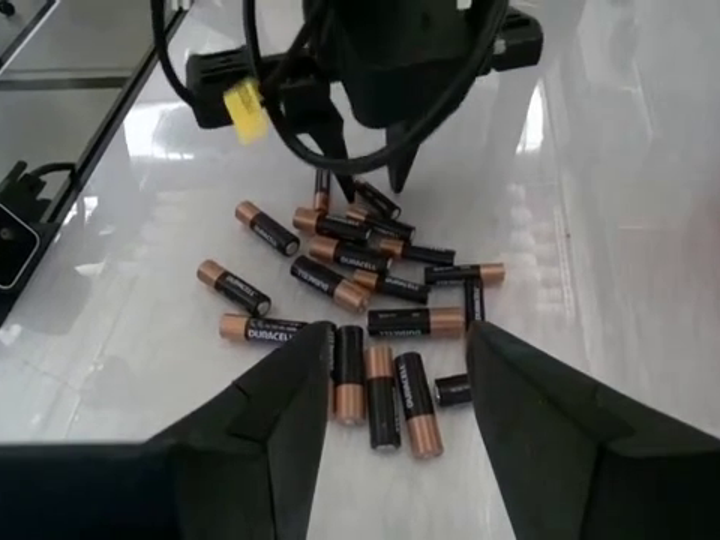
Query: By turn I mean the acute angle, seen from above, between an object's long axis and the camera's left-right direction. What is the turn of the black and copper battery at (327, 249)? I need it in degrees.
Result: 25
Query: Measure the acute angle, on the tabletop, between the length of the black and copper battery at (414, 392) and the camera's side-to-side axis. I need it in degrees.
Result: 82
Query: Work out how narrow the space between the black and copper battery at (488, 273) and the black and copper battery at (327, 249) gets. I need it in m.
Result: 0.020
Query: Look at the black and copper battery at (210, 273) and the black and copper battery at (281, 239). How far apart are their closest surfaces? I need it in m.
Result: 0.028
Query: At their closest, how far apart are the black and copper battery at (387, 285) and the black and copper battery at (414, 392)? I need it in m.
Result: 0.033
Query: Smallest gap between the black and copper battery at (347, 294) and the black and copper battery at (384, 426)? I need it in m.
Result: 0.025
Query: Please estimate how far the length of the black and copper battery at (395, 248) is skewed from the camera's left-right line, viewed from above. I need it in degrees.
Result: 18
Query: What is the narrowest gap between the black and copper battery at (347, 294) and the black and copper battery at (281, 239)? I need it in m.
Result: 0.012
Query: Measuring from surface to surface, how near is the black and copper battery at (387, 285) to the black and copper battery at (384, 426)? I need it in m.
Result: 0.032
